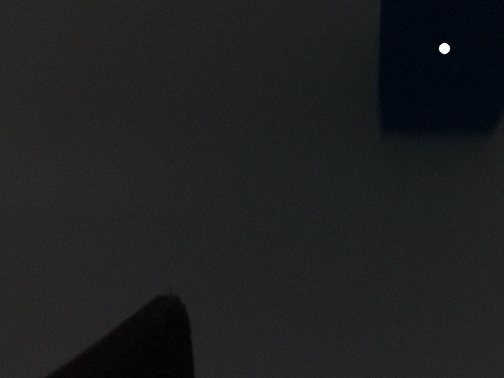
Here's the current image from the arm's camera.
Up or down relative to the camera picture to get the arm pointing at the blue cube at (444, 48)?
up

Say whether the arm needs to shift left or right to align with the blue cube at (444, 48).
right

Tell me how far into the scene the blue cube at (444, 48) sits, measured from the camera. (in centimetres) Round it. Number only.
25

